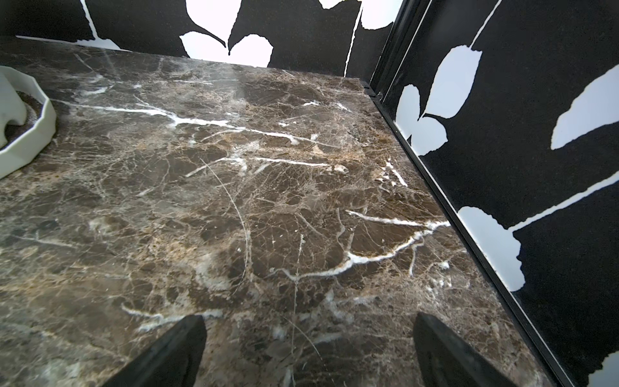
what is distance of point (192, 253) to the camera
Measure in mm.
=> 164 mm.
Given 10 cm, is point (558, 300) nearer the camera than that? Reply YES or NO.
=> NO.
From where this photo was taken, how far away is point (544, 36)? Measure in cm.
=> 22.3 cm.
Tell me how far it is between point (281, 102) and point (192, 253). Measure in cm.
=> 22.9 cm.
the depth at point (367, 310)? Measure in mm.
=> 166 mm.
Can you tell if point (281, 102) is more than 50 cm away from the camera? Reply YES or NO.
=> NO.
